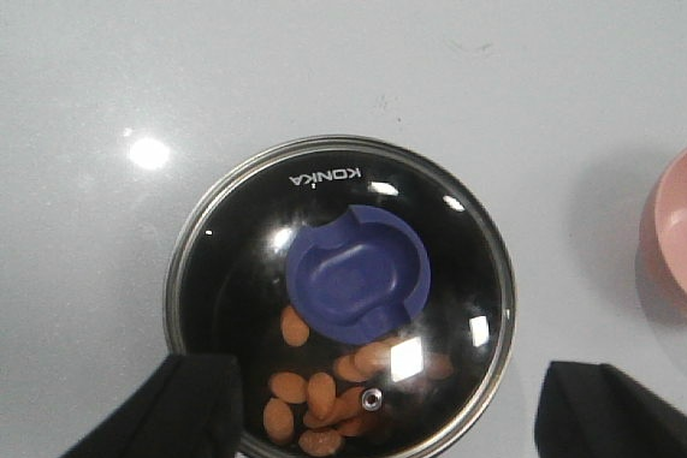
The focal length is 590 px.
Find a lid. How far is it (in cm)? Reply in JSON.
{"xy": [317, 311], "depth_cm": 24.1}
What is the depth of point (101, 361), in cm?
35.2
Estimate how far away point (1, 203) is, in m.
0.37
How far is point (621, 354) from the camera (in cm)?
39.7
